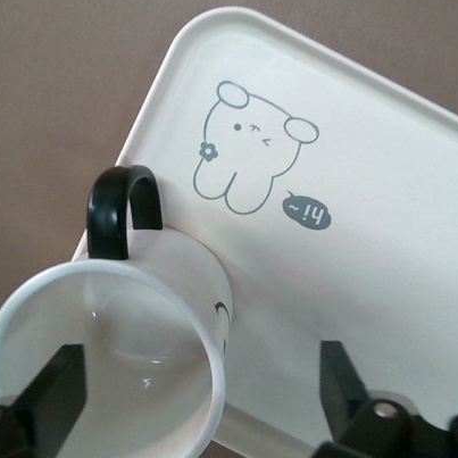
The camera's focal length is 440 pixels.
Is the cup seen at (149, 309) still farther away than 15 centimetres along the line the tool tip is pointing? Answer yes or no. no
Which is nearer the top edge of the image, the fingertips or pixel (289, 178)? pixel (289, 178)
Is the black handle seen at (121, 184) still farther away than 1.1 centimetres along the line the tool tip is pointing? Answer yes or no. yes
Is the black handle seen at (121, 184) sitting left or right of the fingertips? left
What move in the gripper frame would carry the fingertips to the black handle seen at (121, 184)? left by 3.6 centimetres, up by 6.3 centimetres, forward by 2.3 centimetres
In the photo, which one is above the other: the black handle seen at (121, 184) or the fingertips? the black handle seen at (121, 184)
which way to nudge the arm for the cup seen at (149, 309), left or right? left
